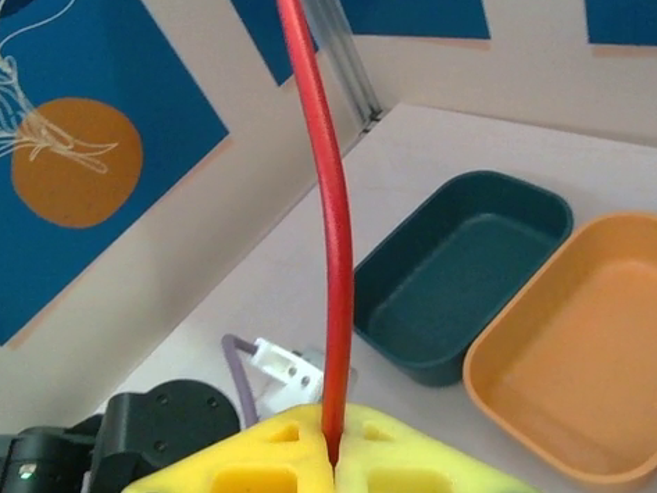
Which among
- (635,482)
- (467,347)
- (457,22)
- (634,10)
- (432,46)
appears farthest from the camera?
(432,46)

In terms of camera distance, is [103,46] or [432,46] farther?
[432,46]

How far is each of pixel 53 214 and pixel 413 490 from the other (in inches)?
27.11

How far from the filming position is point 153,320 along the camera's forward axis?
31.70 inches

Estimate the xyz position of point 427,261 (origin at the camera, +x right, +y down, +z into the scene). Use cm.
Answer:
(11.7, 1.8, 64.9)

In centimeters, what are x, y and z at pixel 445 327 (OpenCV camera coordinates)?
(12.4, 8.6, 58.4)

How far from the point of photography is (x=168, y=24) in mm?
689

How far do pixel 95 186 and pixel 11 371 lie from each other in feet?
0.842

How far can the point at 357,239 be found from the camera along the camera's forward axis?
0.730 metres

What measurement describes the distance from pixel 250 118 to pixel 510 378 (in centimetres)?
52.2

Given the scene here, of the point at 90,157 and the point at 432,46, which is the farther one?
the point at 432,46

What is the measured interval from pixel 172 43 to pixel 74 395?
1.628 ft

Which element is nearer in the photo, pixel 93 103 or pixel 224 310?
pixel 93 103

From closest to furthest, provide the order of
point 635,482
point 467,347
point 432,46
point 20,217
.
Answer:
point 635,482
point 467,347
point 20,217
point 432,46

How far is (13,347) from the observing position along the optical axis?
26.70 inches

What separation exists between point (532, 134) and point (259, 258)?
0.413m

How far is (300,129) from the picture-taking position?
2.907 feet

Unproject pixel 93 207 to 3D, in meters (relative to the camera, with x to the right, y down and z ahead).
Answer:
(-0.301, -0.050, 0.695)

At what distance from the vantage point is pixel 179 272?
811 mm

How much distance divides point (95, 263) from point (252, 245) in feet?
0.823

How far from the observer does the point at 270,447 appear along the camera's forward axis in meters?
0.075

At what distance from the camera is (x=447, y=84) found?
0.793 metres

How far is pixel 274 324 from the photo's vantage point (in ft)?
2.259
